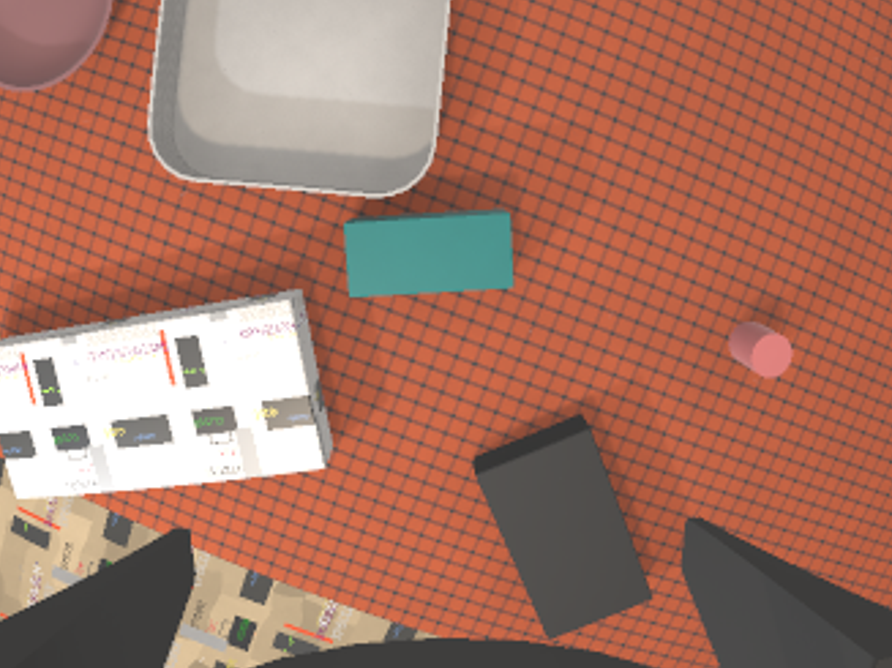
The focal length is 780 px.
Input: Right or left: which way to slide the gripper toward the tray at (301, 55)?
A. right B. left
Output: B. left
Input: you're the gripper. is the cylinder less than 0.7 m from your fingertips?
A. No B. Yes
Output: B. Yes
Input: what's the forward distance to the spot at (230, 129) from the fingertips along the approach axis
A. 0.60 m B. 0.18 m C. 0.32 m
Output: C. 0.32 m
